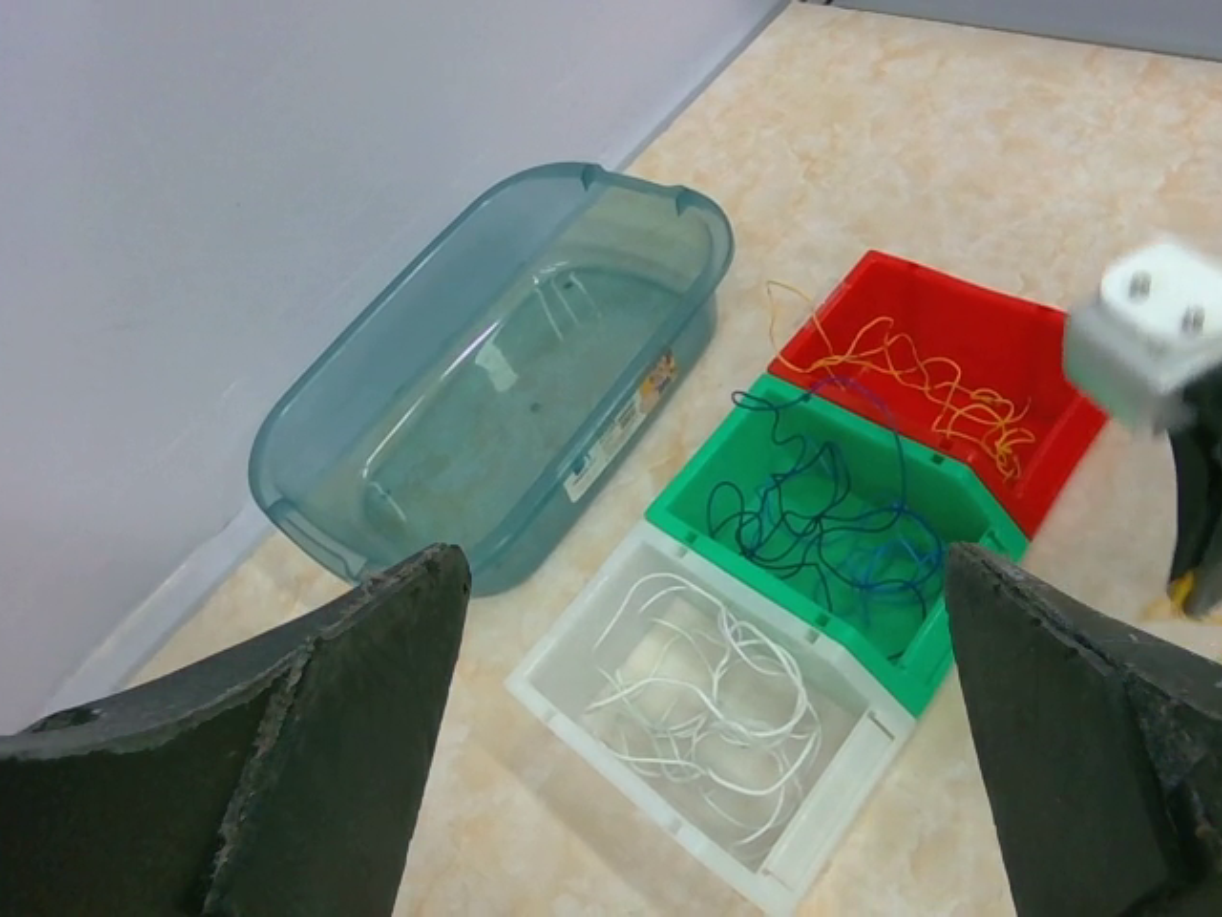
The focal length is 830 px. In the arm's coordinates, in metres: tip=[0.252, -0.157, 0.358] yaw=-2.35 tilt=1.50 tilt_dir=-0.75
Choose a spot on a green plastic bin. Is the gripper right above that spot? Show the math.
Green plastic bin: pixel (741, 453)
Spot straight below the gripper: (897, 879)
Gap right in the image ≈ -0.059 m
Gap up in the image ≈ 0.229 m
Image right, in the arm's axes = (cos(yaw), sin(yaw)) = (cos(-2.35), sin(-2.35)) = (-0.703, -0.711)
Image up, in the arm's axes = (-sin(yaw), cos(yaw)) = (0.711, -0.703)
Move = gap right × image right + gap up × image up = -0.059 × (-0.703, -0.711) + 0.229 × (0.711, -0.703) = (0.204, -0.119) m
New position = tip + move = (0.252, -0.157) + (0.204, -0.119) = (0.456, -0.276) m
Distance to move = √(0.204² + (-0.119)²) = 0.236 m
Lined up (within 0.02 m)? 0.236 ≥ 0.02, so no
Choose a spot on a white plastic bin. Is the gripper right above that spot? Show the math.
White plastic bin: pixel (652, 679)
Spot straight below the gripper: (897, 879)
Gap right in the image ≈ -0.132 m
Gap up in the image ≈ 0.113 m
Image right, in the arm's axes = (cos(yaw), sin(yaw)) = (cos(-2.35), sin(-2.35)) = (-0.703, -0.711)
Image up, in the arm's axes = (-sin(yaw), cos(yaw)) = (0.711, -0.703)
Move = gap right × image right + gap up × image up = -0.132 × (-0.703, -0.711) + 0.113 × (0.711, -0.703) = (0.173, 0.014) m
New position = tip + move = (0.252, -0.157) + (0.173, 0.014) = (0.425, -0.143) m
Distance to move = √(0.173² + 0.014²) = 0.174 m
Lined up (within 0.02 m)? 0.174 ≥ 0.02, so no
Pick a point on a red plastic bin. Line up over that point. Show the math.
Red plastic bin: pixel (972, 325)
Spot straight below the gripper: (897, 879)
Gap right in the image ≈ 0.092 m
Gap up in the image ≈ 0.308 m
Image right, in the arm's axes = (cos(yaw), sin(yaw)) = (cos(-2.35), sin(-2.35)) = (-0.703, -0.711)
Image up, in the arm's axes = (-sin(yaw), cos(yaw)) = (0.711, -0.703)
Move = gap right × image right + gap up × image up = 0.092 × (-0.703, -0.711) + 0.308 × (0.711, -0.703) = (0.154, -0.282) m
New position = tip + move = (0.252, -0.157) + (0.154, -0.282) = (0.406, -0.439) m
Distance to move = √(0.154² + (-0.282)²) = 0.321 m
Lined up before the move (within 0.02 m)? 0.321 ≥ 0.02, so no
